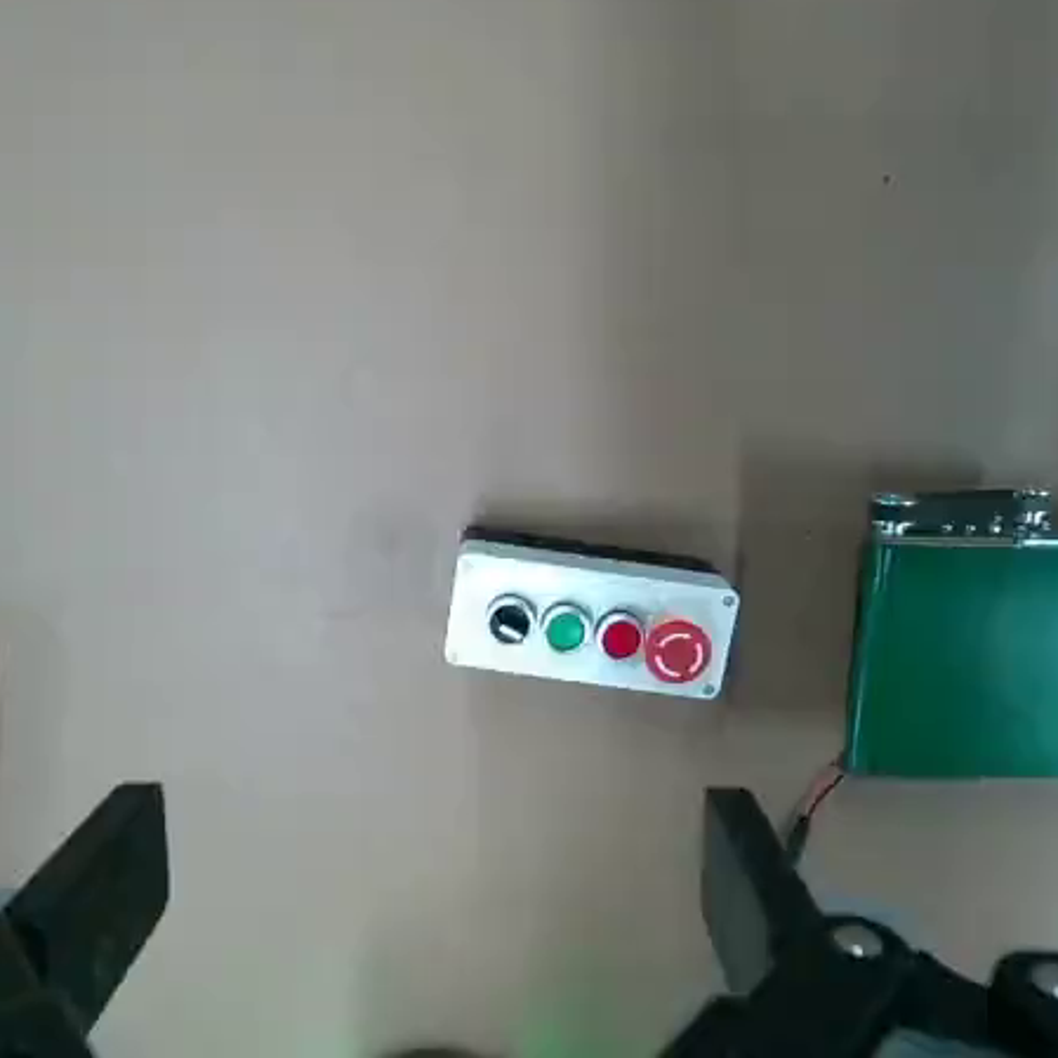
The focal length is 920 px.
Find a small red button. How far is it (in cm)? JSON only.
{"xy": [677, 644], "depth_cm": 53.9}
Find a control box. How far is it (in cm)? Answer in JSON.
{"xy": [545, 609], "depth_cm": 54.9}
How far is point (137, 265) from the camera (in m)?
0.567
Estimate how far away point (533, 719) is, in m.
0.635
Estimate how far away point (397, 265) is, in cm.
56.7
